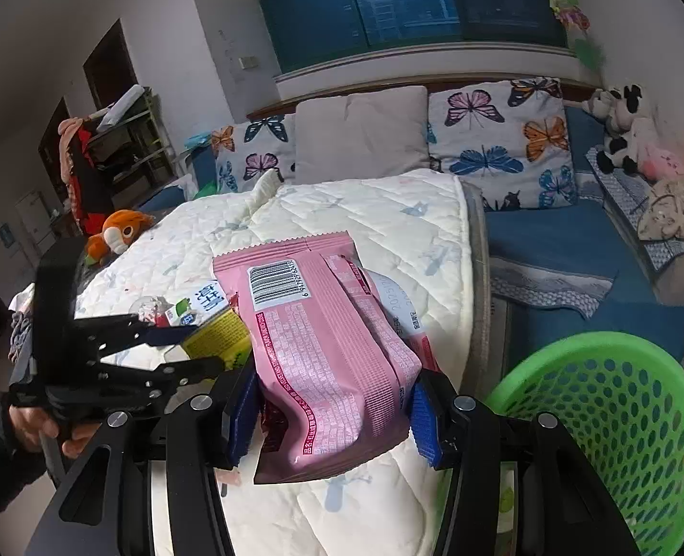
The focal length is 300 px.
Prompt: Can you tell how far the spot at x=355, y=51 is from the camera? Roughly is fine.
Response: 159 cm

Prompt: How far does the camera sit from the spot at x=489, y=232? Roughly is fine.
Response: 86 cm

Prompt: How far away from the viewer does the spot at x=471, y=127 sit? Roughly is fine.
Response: 87 cm

